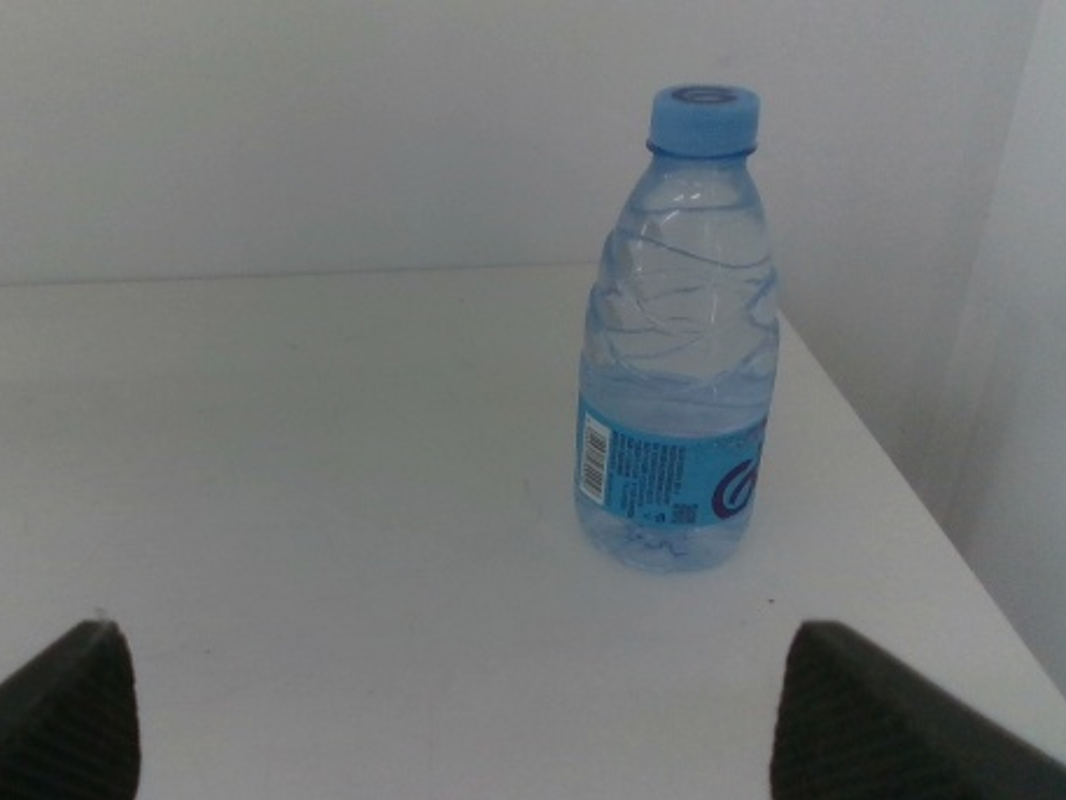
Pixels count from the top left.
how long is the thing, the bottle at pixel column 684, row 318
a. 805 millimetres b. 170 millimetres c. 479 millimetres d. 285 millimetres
b
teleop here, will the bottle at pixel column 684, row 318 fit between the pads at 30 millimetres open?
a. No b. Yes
a
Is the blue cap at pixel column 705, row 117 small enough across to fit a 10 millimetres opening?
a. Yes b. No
b
